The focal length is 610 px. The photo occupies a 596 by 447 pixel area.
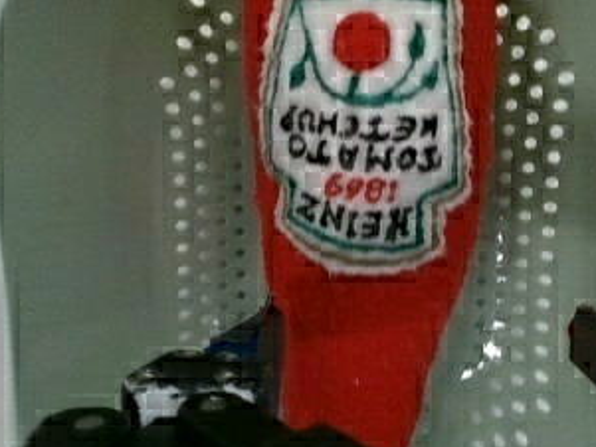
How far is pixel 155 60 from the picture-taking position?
0.18 m

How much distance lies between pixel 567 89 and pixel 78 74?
0.15 metres

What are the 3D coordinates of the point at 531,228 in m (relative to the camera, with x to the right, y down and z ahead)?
(0.074, 0.002, 0.193)

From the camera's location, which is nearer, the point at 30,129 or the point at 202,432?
the point at 202,432

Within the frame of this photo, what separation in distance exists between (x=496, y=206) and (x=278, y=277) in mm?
74

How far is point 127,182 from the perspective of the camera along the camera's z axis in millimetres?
190

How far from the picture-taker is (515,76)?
18.1 cm

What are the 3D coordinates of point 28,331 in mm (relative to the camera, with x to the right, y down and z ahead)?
(-85, 34, 195)

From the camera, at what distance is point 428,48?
0.487ft

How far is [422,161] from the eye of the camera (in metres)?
0.16

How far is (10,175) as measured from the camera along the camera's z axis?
18.8cm

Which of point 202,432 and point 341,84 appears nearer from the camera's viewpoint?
point 202,432

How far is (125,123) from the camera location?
0.19 m

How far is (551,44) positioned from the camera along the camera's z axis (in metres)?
0.18

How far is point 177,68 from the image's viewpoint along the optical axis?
0.18m

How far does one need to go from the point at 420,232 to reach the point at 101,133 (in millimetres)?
100

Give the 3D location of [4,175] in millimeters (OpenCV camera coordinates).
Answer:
(-89, -15, 188)

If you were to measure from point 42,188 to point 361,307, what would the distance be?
10.4 centimetres

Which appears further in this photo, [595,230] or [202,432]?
[595,230]

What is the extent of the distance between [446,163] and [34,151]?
122mm

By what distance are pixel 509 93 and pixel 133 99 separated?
11.4cm
